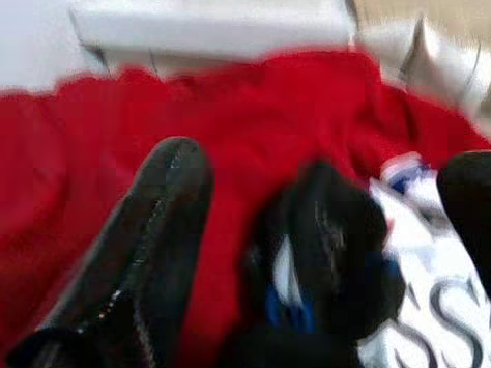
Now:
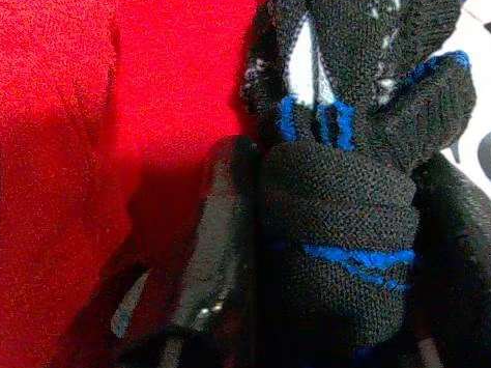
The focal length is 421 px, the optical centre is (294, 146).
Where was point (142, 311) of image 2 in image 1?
on the gripper
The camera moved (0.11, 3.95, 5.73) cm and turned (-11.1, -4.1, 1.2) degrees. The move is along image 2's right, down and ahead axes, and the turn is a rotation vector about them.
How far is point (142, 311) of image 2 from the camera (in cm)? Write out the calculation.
Match in image 1: it moves with the camera, so can't triangulate
Depth: about 6.0 cm
